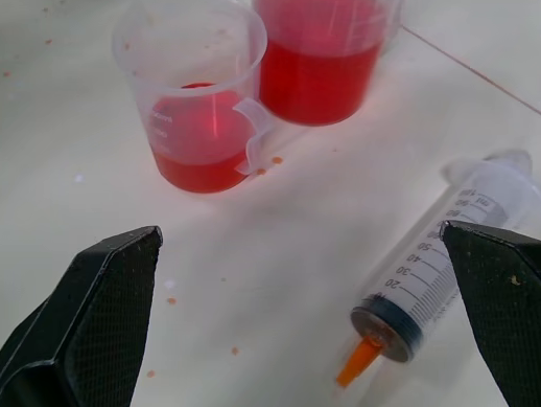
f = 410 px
the spot at pixel <460, 239> depth value ... 0.096 m
depth of the spot at pixel <403, 316> ... 0.196 m
distance from camera to the spot at pixel <375, 332> ... 0.206 m
closest between the spot at pixel <126, 275> and the spot at pixel <289, 155> ... The spot at pixel <126, 275>
